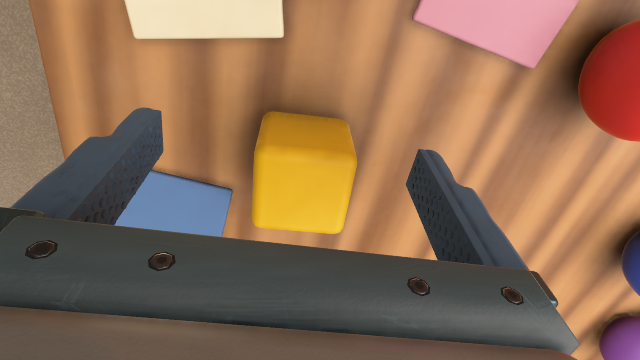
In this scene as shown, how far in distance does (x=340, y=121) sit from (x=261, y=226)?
0.075m

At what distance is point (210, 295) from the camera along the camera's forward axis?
6.4 cm

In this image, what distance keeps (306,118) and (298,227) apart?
2.45 inches

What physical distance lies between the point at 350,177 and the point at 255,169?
0.048 meters

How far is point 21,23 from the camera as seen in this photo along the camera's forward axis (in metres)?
0.868

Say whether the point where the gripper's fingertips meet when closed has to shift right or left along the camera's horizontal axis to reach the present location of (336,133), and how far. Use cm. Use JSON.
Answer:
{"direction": "right", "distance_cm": 2.1}

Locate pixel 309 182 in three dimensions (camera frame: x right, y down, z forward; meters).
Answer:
(-0.005, 0.001, 0.184)

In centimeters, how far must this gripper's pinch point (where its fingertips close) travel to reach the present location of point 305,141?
2.4

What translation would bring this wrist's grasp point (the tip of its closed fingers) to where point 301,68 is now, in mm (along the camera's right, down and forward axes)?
(2, -49, 41)

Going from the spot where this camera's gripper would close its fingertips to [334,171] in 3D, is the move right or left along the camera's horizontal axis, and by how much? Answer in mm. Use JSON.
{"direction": "right", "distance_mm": 19}

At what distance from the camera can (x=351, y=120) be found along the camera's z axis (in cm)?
22.2

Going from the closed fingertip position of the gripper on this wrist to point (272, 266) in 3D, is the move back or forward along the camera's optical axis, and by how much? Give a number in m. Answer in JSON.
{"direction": "back", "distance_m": 0.091}

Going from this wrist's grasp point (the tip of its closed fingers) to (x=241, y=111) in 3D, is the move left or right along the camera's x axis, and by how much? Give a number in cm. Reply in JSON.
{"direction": "left", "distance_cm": 3.4}

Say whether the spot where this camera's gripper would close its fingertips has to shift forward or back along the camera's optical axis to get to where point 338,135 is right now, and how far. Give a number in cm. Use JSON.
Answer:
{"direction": "forward", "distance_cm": 3.4}

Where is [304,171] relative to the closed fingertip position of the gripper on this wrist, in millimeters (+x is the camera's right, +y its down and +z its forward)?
(5, 9, 17)

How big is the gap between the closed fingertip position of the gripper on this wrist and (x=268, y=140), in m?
0.023

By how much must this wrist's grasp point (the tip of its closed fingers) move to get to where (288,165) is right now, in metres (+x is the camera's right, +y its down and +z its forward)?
(-0.003, 0.006, 0.015)

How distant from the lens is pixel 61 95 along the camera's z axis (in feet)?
0.682

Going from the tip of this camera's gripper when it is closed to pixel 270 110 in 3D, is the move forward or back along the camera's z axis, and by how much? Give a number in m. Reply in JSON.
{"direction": "forward", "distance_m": 0.054}

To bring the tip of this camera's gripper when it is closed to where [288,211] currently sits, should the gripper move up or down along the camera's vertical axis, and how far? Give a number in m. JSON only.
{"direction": "down", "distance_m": 0.030}
